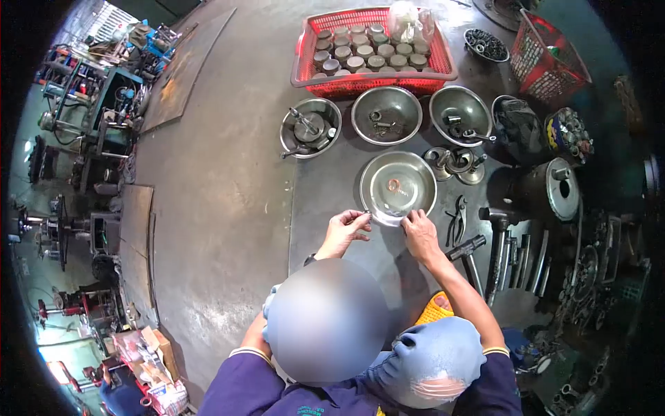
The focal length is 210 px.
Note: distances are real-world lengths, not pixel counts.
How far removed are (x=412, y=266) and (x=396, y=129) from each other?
0.393 m

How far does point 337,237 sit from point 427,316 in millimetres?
349

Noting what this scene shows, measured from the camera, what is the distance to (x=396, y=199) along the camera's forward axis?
56.8 centimetres

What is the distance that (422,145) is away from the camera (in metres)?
0.564

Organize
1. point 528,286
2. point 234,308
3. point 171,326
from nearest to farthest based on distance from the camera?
point 528,286 < point 234,308 < point 171,326

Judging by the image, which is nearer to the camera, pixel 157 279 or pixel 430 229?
pixel 430 229

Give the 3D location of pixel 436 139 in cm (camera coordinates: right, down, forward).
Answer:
(30.8, -21.4, 57.0)

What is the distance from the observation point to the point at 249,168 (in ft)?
2.344

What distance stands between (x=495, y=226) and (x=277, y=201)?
26.88 inches

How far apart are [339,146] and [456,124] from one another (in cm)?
36.7

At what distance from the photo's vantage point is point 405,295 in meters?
0.544

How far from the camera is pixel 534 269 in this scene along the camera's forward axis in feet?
1.430

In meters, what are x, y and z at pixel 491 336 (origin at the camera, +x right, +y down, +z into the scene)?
(0.288, 0.233, 0.257)

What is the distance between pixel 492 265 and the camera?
47.9cm

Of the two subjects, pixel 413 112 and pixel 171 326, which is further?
pixel 171 326

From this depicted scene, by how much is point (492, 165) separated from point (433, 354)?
0.577 m

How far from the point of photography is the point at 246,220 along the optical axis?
0.702 metres

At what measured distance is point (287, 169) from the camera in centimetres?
67.4

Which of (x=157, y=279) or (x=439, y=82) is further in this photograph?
(x=157, y=279)

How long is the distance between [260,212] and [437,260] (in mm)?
561

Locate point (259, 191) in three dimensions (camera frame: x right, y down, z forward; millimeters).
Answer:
(-259, -62, 699)

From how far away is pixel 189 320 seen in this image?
2.509 feet

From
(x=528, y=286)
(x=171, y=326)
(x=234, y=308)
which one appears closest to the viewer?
(x=528, y=286)
